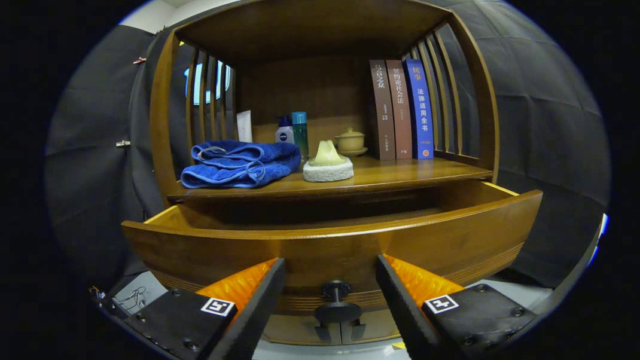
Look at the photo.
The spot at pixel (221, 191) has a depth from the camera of 10 inches.
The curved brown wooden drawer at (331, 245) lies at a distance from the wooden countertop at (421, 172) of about 8 inches.
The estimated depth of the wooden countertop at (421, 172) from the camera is 11 inches.
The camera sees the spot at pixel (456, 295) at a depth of 2 inches.
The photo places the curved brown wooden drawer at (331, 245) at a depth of 5 inches.
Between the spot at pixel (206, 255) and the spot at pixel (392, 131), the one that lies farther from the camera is the spot at pixel (392, 131).
